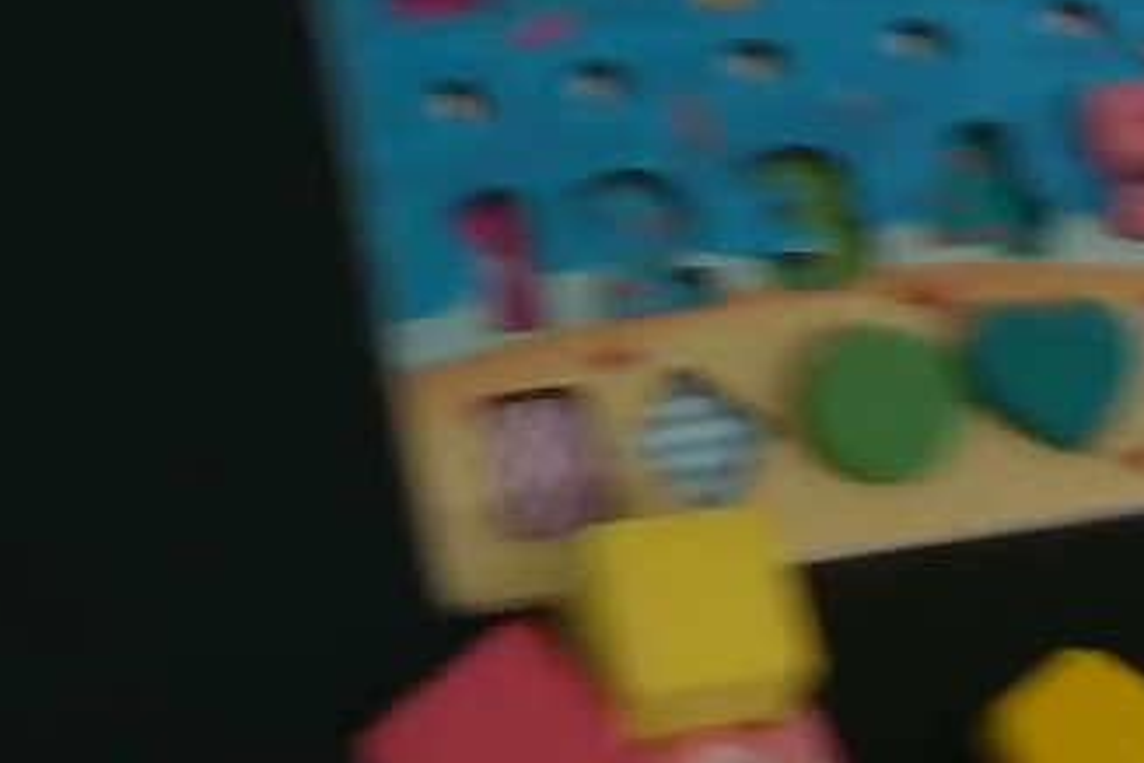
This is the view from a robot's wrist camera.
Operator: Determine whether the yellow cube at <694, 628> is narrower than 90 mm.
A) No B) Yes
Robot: B
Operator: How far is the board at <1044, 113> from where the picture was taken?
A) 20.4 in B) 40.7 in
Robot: A
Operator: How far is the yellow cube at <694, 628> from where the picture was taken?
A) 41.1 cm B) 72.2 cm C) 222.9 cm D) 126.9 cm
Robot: A
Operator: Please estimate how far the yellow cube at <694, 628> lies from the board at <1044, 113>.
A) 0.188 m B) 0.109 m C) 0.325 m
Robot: A
